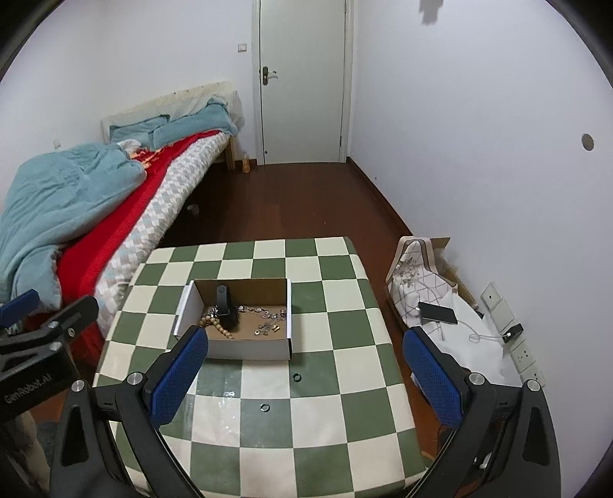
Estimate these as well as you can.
Work out how far the open cardboard box at pixel column 249, row 349 is from the camera's viewpoint. Reply in plain English. It's about 32.4 cm away.
Say which is more distant from the camera: the point at column 233, row 154 or the green-and-white checkered table at pixel column 345, row 383. Reply in plain English. My answer is the point at column 233, row 154.
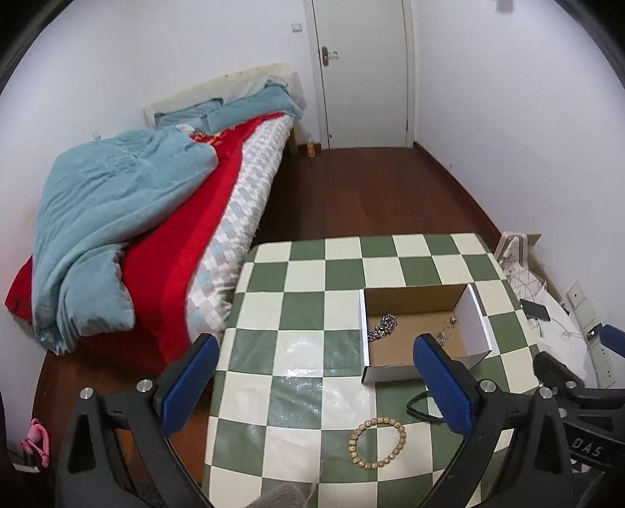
Work out how far the white door at pixel column 363, row 70 is from the camera's viewpoint. Reply in plain English. It's about 153.7 cm away.
Say which is more distant from the camera: the open cardboard box at pixel column 479, row 324 or the point at column 328, row 113. Reply in plain English. My answer is the point at column 328, row 113.
